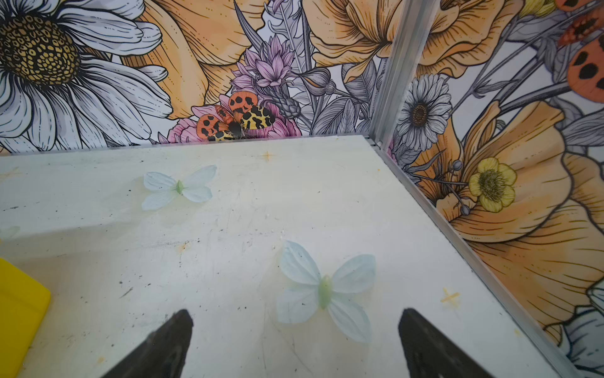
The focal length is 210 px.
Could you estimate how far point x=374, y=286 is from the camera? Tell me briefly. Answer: The distance between the lens and point x=374, y=286 is 214 millimeters.
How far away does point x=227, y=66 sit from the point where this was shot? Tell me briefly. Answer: Point x=227, y=66 is at a depth of 355 millimeters.
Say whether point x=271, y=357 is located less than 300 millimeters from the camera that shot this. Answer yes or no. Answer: yes
